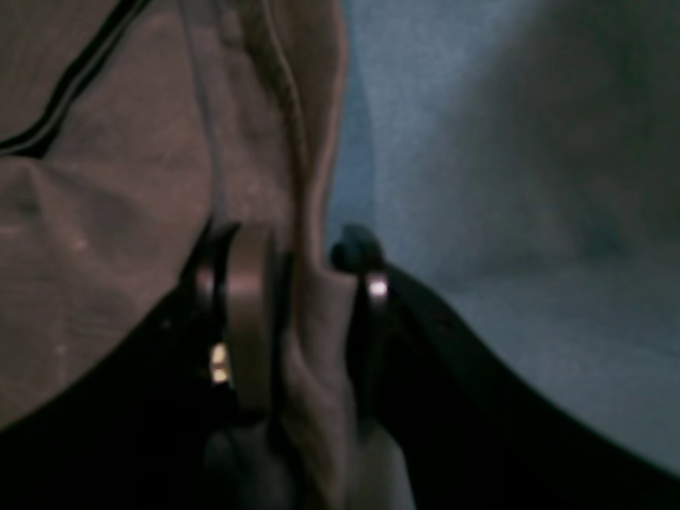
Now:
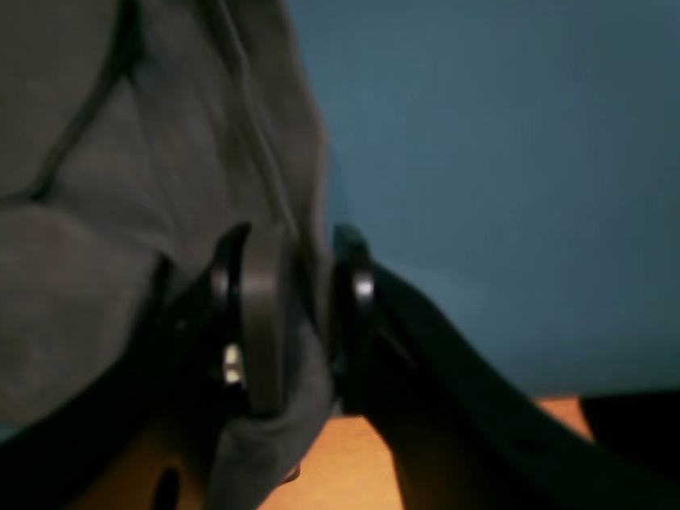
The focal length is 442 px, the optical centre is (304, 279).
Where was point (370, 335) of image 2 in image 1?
on the gripper
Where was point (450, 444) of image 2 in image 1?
on the gripper
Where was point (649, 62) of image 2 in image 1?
out of view
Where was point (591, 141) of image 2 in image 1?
out of view
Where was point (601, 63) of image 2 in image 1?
out of view
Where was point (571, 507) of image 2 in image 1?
on the gripper
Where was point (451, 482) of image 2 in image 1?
on the gripper
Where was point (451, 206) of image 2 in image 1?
out of view
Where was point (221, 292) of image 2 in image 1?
on the gripper
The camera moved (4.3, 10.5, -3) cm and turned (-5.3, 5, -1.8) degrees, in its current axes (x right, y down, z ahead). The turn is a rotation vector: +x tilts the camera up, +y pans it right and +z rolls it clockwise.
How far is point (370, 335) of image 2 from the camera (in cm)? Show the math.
Same point in image 1: it moves with the camera, so can't triangulate
Depth ≈ 8.7 cm
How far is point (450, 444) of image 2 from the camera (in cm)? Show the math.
Same point in image 1: it moves with the camera, so can't triangulate
Depth ≈ 6.4 cm
